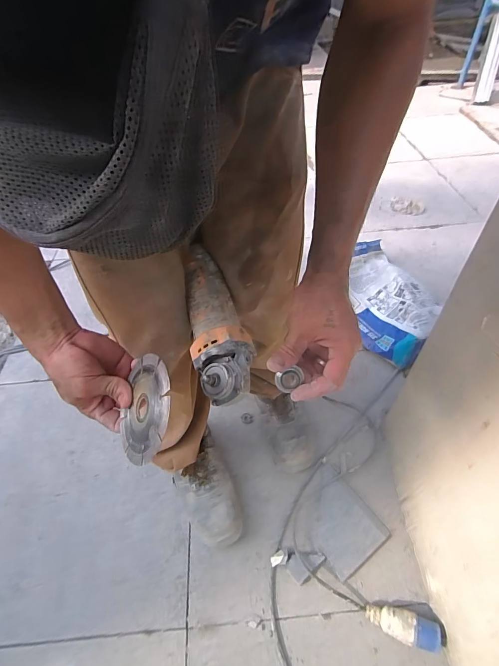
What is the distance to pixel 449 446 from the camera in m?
0.547

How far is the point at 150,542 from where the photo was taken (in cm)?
72.8

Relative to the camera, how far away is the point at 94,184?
0.567ft

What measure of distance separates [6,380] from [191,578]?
767 millimetres

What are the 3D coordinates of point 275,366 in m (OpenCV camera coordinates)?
(0.025, 0.032, 0.327)

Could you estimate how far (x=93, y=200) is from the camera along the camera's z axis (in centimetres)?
17.8

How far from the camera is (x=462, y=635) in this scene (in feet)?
1.758

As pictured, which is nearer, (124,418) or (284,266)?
(124,418)

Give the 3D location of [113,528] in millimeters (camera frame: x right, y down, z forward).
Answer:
(-297, 428, 752)

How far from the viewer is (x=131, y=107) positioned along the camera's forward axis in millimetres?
155

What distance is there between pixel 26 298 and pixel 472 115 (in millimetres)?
2624

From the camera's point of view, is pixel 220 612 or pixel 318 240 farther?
pixel 220 612

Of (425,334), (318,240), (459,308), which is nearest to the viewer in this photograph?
(318,240)

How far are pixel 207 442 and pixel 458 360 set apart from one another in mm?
495

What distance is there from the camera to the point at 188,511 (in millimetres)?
731

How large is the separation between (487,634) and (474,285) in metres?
0.472

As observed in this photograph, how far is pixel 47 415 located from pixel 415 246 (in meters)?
1.421

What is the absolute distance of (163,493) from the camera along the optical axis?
79.2 centimetres

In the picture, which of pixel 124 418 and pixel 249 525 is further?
pixel 249 525

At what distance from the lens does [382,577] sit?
0.662 metres

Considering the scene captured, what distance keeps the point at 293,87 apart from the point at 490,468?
53.8cm

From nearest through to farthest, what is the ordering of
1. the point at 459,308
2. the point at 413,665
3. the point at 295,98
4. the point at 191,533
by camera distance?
1. the point at 295,98
2. the point at 459,308
3. the point at 413,665
4. the point at 191,533

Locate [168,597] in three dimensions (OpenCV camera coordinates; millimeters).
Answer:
(-156, 512, 667)
